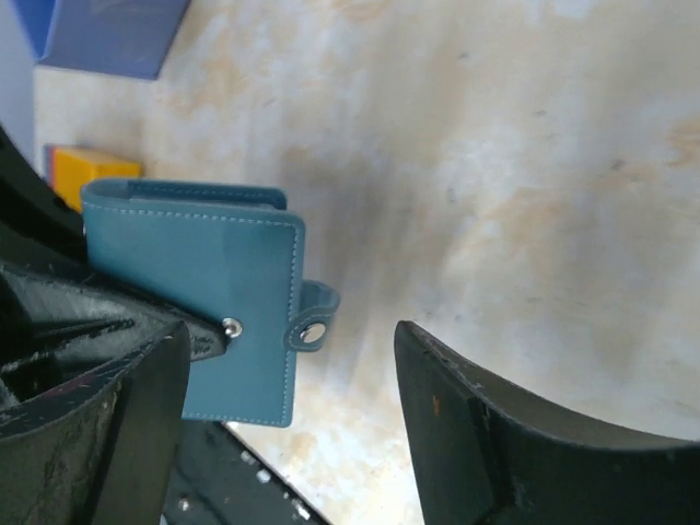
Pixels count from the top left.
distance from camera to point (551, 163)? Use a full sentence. Measured from the camera, point (551, 163) is 0.157 m away.
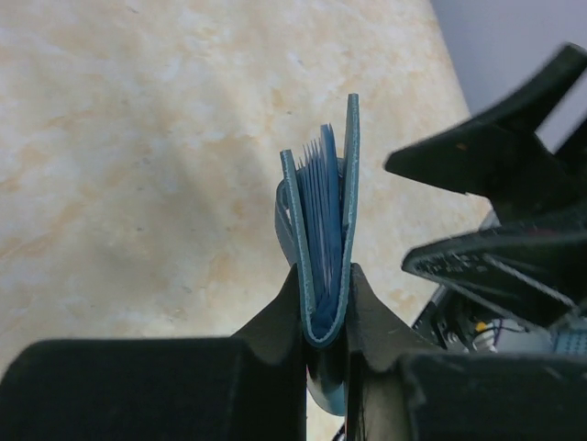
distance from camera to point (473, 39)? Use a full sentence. Measured from the camera, point (473, 39) is 0.649 m away.
